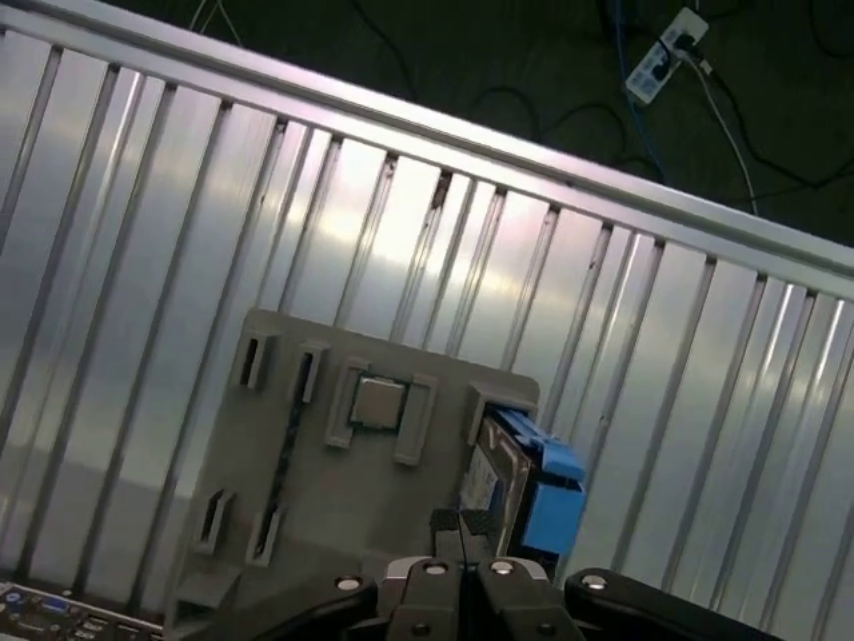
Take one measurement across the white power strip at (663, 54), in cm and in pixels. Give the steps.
Real span ≈ 7.7 cm
Endpoints: (652, 45), (679, 66)
Span in pixels = √((679 − 652)² + (66 − 45)²) = 34 px
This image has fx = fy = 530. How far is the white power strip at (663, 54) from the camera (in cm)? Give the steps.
Distance from the camera = focal length × real span ÷ span in pixels = 530 × 7.7 ÷ 34 = 120.0 cm
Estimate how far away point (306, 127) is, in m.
0.366
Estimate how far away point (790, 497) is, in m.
0.380
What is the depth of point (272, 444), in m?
0.358
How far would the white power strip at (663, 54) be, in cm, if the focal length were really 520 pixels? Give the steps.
Distance from the camera = focal length × real span ÷ span in pixels = 520 × 7.7 ÷ 34 = 117.8 cm
